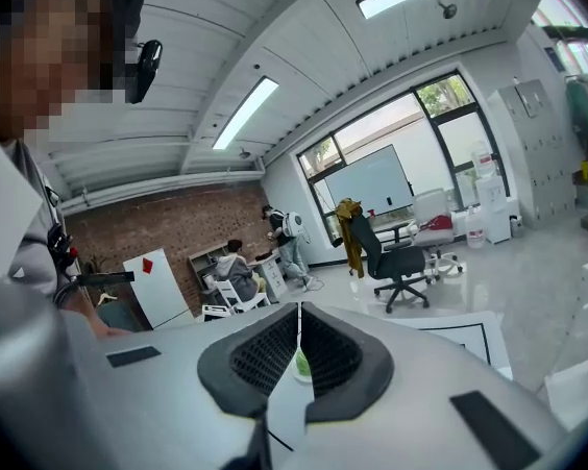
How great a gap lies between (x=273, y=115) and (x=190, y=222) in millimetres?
2256

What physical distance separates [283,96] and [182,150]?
1.684m

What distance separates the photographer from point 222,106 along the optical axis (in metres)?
1.511

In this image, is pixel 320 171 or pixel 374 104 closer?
pixel 374 104

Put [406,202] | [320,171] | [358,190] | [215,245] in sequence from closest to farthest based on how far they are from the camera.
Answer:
[406,202]
[358,190]
[215,245]
[320,171]

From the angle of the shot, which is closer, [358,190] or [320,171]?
[358,190]

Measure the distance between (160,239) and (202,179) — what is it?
4.026 ft

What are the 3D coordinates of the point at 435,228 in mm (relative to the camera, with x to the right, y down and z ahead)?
(1681, -56, 1495)

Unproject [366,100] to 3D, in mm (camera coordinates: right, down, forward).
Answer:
(1145, -2131, 1876)

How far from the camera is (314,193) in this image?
3327mm

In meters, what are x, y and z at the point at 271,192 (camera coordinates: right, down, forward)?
(-0.552, -1.043, 3.752)

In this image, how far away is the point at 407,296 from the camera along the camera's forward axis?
56.59 inches

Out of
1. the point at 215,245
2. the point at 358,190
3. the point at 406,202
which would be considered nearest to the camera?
the point at 406,202

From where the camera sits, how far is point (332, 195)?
98.17 inches

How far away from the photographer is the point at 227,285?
1.760 meters

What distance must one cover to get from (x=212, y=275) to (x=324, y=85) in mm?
3338

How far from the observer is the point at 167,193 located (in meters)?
2.239

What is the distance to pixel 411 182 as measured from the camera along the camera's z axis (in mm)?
2159

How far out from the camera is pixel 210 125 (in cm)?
174.0

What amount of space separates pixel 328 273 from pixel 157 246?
2.953 metres

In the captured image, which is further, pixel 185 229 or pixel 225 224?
pixel 225 224

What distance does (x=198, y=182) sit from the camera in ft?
8.202

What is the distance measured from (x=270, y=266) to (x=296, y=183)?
5.860 feet
